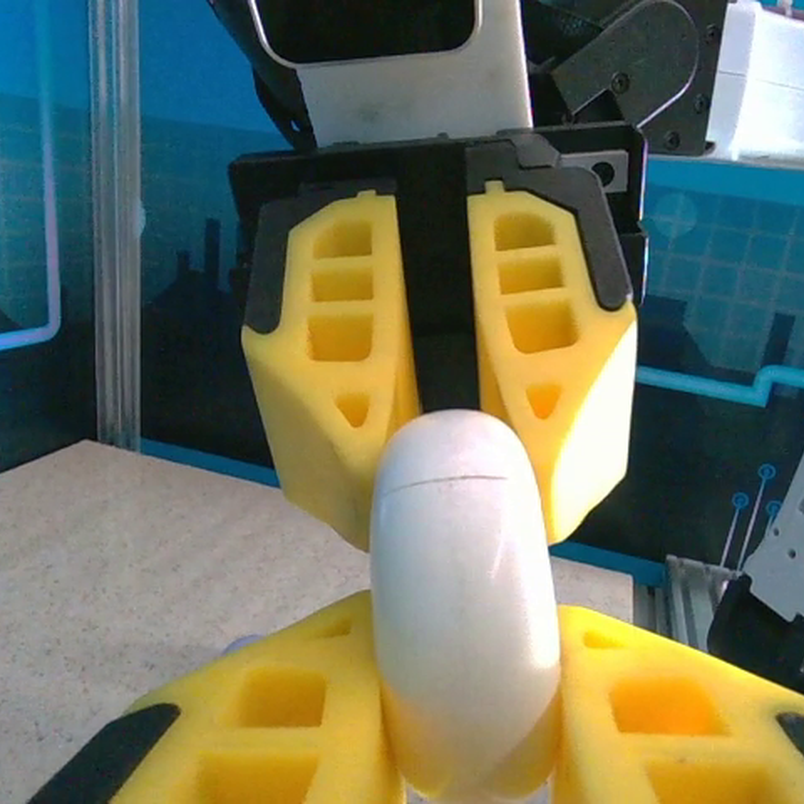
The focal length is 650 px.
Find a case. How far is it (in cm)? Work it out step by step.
Pixel: (459, 605)
Endpoints: (372, 607), (553, 587)
Size in pixels = √((553 - 372)² + (607 - 587)²) = 182 px
Actual size ≈ 1.9 cm
Distance = focal length · actual size / size in pixels = 650 · 1.9 / 182 = 6.8 cm
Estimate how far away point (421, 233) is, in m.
0.15
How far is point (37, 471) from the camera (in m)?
0.74
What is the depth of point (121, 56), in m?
0.74
